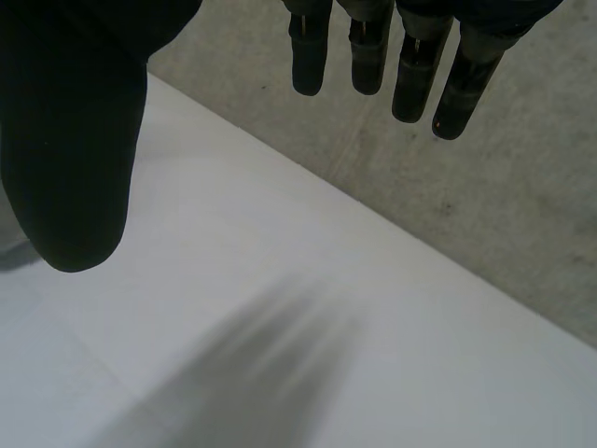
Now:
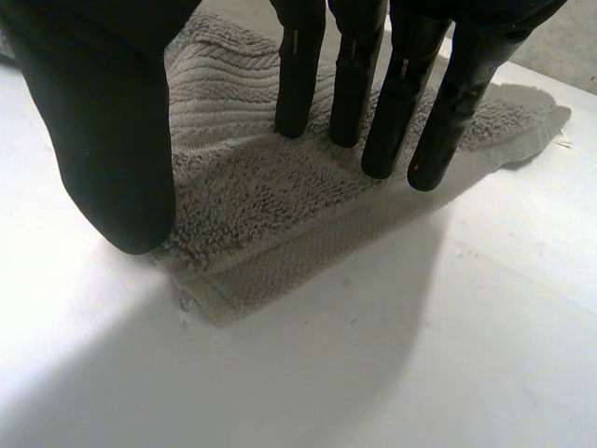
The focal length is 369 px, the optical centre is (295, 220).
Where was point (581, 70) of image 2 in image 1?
[521, 288]
